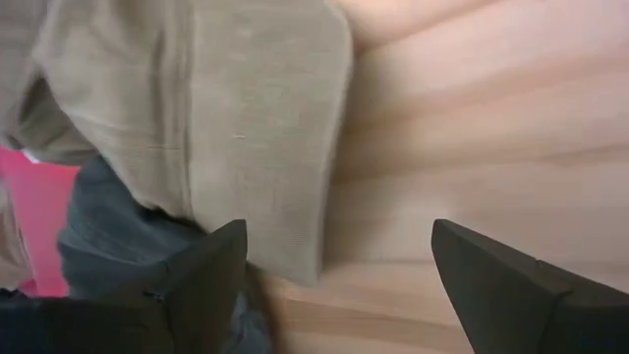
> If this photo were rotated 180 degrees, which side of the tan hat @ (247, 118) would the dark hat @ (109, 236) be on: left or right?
right
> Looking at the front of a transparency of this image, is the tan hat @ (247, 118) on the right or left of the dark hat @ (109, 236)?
right
